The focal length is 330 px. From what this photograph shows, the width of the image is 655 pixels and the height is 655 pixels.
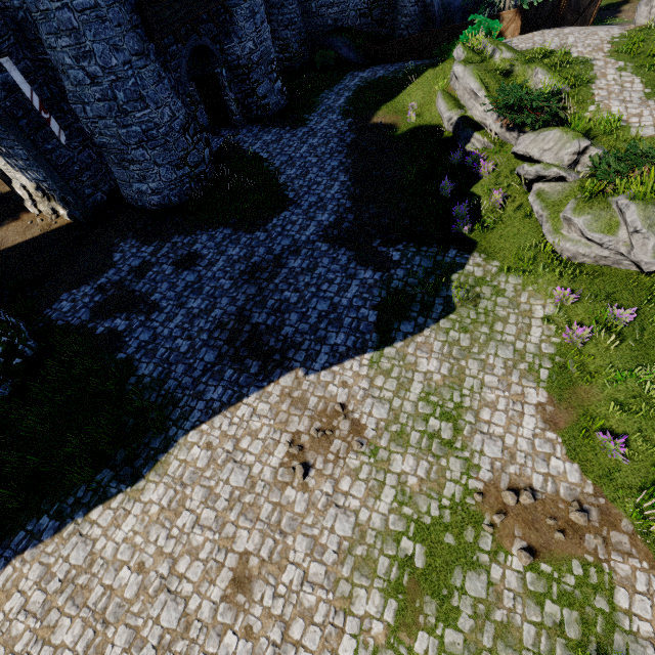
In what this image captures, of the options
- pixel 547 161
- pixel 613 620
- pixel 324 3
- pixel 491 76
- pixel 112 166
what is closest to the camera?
pixel 613 620

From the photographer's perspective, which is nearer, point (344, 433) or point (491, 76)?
point (344, 433)

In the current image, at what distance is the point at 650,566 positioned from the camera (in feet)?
21.0

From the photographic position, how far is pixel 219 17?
51.6 ft

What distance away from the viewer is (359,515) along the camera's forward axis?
736 cm

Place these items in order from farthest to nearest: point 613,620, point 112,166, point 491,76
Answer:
point 112,166
point 491,76
point 613,620

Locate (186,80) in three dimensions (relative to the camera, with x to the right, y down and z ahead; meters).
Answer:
(-6.38, -11.21, 14.86)

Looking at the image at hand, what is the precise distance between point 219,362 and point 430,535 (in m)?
7.23

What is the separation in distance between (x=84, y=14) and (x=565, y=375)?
18.1 meters

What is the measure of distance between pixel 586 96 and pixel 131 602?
2102cm

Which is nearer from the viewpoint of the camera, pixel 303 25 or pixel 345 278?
pixel 345 278

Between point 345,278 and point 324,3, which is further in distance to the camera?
point 324,3

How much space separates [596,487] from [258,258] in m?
12.0

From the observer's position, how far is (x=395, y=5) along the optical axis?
71.9 ft

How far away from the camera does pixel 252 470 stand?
812cm

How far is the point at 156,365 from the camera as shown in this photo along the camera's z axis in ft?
34.6

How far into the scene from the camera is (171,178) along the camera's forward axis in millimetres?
14602

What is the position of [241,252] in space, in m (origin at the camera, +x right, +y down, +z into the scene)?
(-3.46, -3.01, 13.11)

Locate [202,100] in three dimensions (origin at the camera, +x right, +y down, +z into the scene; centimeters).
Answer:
(-708, -1279, 1848)

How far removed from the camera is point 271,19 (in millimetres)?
21141

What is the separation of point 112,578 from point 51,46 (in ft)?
53.9

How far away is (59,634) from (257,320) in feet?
27.3

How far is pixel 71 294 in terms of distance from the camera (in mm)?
12805
